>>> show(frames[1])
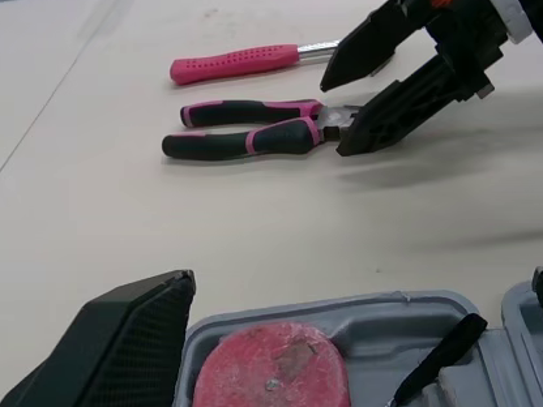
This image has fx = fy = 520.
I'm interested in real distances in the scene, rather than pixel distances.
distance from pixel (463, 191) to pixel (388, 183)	4.3 cm
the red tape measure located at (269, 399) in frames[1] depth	18.9 cm
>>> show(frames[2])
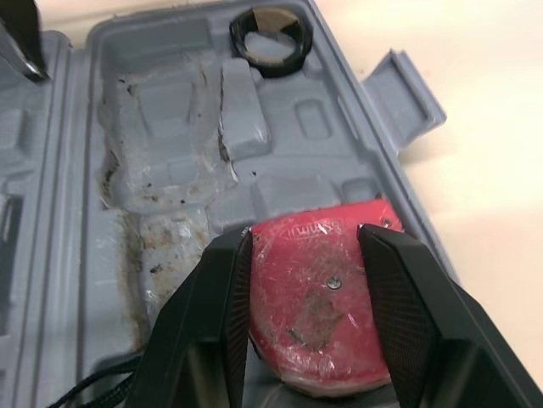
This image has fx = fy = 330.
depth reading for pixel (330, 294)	9.5 cm
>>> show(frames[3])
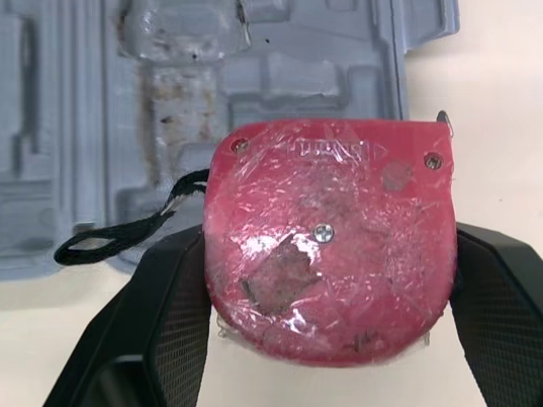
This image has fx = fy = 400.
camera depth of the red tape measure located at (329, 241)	8.3 cm
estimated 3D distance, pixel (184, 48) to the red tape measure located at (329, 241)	12.4 cm
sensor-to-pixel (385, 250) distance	8.1 cm
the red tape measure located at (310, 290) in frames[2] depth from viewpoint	9.6 cm
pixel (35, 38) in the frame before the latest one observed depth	8.4 cm
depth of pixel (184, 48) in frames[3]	17.0 cm
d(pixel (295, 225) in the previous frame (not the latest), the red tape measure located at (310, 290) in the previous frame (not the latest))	2.2 cm
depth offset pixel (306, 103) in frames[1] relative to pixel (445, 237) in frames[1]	8.9 cm
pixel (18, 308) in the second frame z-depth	11.8 cm
